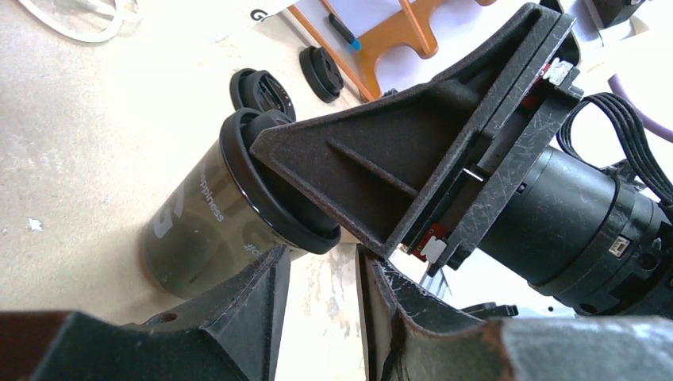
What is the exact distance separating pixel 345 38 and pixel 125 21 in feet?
1.647

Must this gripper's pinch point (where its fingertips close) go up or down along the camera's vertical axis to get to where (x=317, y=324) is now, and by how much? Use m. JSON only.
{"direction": "down", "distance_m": 0.100}

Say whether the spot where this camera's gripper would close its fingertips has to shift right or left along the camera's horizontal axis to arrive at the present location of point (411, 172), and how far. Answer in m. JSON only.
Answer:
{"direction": "right", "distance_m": 0.034}

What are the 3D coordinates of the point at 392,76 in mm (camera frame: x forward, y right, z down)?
(753, 112, -259)

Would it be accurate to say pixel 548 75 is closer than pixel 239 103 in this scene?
Yes

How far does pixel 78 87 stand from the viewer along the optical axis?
0.673 ft

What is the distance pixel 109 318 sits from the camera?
7.01 inches

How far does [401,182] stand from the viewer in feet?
0.402

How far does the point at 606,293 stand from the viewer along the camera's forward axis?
5.00 inches

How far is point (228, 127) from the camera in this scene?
0.159m

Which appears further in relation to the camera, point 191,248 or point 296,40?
point 296,40

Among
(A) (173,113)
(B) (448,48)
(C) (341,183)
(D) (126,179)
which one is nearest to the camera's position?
(C) (341,183)

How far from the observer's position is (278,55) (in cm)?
45.1

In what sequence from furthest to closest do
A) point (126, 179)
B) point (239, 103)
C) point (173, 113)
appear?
point (239, 103) → point (173, 113) → point (126, 179)

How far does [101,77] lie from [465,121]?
0.755 ft

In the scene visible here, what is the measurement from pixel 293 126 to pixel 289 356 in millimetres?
215

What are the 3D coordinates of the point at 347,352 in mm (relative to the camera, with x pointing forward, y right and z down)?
(355, 6, 166)

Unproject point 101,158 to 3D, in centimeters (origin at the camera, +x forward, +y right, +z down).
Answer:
(20.3, -14.4, -2.1)

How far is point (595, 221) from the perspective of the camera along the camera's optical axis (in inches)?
4.96

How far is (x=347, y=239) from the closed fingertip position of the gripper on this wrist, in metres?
0.257

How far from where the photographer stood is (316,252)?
16.7 cm

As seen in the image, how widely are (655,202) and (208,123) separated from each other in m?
0.295

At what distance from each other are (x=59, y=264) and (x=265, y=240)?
4.16 inches

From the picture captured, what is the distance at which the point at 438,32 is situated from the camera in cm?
70.1

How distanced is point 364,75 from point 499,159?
641 mm

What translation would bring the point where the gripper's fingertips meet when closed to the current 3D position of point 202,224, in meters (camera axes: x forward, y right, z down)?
(0.018, -0.060, -0.010)

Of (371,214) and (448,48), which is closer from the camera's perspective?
(371,214)
